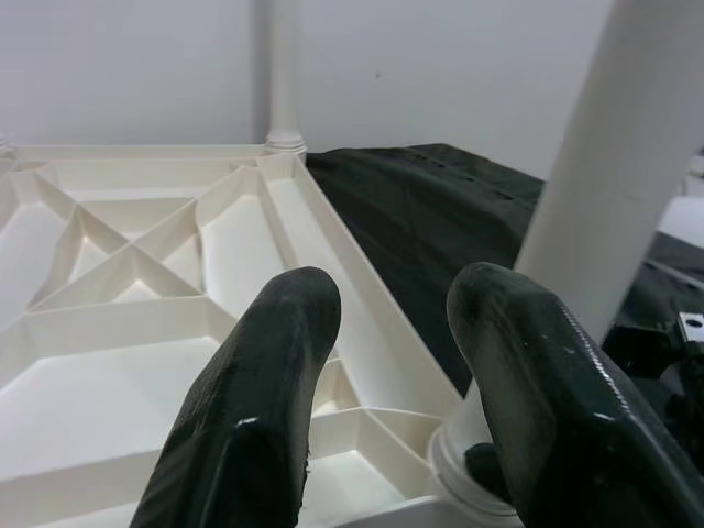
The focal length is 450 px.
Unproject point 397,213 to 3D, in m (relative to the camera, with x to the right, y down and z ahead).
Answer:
(0.041, -0.053, 0.458)

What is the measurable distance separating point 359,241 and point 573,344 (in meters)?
0.33

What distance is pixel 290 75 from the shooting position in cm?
54.2

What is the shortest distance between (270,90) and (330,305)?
53.7 cm

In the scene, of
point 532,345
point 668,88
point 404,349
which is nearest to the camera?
point 532,345

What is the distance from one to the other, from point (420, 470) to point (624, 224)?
0.12 meters

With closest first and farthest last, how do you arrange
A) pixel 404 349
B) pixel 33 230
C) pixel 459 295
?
1. pixel 459 295
2. pixel 404 349
3. pixel 33 230

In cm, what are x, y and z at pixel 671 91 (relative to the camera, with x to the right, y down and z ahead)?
(8.8, -4.9, 12.6)

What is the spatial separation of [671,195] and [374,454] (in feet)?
0.50

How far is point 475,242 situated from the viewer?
0.42 metres

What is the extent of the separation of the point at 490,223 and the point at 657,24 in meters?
0.34

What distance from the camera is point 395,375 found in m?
0.24

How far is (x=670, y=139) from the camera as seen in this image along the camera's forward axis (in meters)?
0.13

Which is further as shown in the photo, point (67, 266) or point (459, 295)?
point (67, 266)

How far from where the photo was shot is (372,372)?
0.24 meters

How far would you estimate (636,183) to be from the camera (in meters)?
0.14

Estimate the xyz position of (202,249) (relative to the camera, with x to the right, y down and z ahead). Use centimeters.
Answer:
(-11.9, -1.4, 34.9)

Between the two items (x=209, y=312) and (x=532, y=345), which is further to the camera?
(x=209, y=312)

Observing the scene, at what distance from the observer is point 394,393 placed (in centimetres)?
23.3

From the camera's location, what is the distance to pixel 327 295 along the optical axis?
93 millimetres

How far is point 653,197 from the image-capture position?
0.457ft

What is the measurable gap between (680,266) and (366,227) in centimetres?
29.3

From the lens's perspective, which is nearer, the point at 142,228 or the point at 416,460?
the point at 416,460
